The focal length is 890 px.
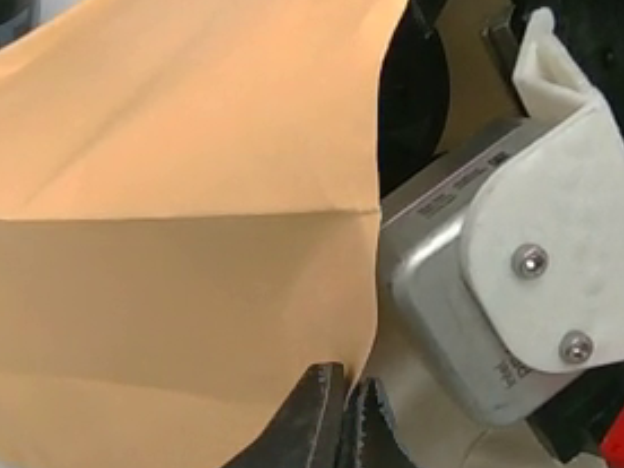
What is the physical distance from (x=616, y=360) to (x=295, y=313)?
55 millimetres

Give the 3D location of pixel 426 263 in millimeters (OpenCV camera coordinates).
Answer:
(18, 5, 141)

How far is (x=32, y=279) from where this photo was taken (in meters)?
0.205

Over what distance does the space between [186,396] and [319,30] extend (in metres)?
0.086

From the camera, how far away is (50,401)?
0.241m

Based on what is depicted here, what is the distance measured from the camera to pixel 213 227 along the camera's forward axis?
155mm

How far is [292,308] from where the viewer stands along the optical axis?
15.2cm

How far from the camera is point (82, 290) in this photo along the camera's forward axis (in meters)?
0.194

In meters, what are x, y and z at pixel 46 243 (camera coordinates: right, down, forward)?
(-0.055, 0.002, 0.190)

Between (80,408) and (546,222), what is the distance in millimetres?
141

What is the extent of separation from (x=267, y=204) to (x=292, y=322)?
0.022 meters

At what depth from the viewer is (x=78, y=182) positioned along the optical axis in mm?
182

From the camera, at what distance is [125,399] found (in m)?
0.210

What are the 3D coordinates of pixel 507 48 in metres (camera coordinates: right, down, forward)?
(0.038, -0.036, 0.173)

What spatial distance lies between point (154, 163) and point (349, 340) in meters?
0.051

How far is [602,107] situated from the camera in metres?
0.140

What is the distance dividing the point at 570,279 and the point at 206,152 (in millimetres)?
65

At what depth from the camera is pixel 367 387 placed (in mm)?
132
